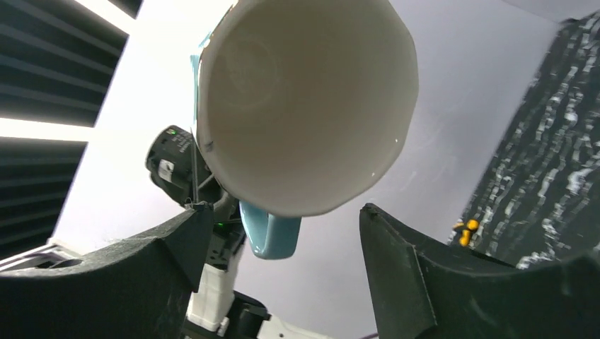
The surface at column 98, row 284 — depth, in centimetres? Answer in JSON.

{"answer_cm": 6.5}

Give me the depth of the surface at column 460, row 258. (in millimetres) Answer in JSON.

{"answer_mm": 78}

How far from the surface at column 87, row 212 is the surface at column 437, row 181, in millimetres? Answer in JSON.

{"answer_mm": 887}

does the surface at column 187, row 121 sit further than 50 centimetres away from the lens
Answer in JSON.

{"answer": true}

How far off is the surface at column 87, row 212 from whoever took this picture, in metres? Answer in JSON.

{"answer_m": 0.783}

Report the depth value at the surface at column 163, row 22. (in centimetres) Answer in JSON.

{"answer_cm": 74.6}

